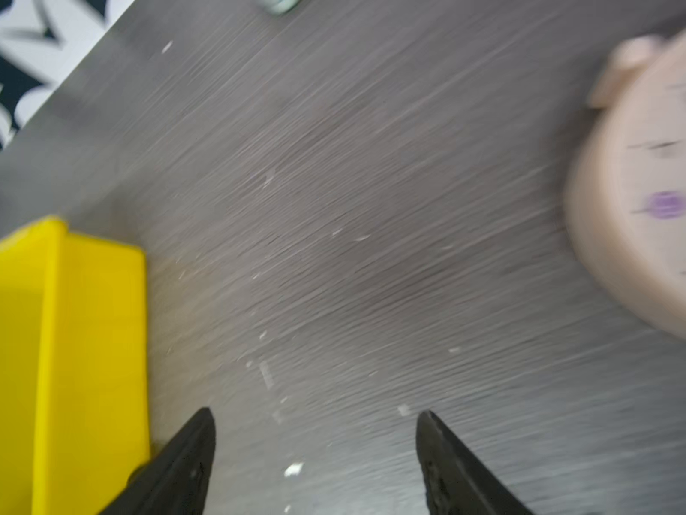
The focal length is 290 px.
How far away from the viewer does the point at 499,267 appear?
0.157 metres

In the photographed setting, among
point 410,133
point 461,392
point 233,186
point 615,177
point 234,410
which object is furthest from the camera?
point 233,186

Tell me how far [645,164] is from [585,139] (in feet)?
0.124

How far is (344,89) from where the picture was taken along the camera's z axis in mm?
205

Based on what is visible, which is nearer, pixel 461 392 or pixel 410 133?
pixel 461 392

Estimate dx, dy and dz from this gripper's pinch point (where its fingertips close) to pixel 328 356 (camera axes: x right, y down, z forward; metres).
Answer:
(-0.002, 0.009, 0.091)

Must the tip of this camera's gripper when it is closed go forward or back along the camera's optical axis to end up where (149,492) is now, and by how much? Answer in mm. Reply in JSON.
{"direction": "back", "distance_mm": 34}

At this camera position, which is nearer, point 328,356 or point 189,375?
point 328,356

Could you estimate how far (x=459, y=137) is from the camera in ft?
0.568

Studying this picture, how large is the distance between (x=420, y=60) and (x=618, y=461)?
8.55 inches

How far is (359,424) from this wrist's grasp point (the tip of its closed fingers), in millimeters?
91

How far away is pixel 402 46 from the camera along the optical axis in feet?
0.634

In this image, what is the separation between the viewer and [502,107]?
6.57 inches

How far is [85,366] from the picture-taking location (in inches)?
7.11

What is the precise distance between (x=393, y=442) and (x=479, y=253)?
0.356ft

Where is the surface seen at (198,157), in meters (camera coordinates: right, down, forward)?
(-0.132, -0.086, 0.252)

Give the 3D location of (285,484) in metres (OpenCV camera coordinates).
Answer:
(-0.038, 0.137, 0.185)

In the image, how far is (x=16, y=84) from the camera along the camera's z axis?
37.7cm

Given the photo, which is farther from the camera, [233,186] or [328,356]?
[233,186]

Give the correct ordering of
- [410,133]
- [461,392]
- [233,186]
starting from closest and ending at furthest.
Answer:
1. [461,392]
2. [410,133]
3. [233,186]

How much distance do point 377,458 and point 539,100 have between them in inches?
8.01

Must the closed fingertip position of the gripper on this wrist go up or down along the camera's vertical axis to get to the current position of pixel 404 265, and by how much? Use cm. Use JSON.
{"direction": "up", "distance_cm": 4.5}

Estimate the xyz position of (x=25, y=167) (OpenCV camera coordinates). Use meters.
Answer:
(-0.493, -0.131, 0.407)

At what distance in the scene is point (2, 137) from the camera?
0.424 metres

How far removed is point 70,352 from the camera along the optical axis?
175 millimetres

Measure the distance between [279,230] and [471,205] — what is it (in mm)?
127

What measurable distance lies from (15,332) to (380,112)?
0.379 meters
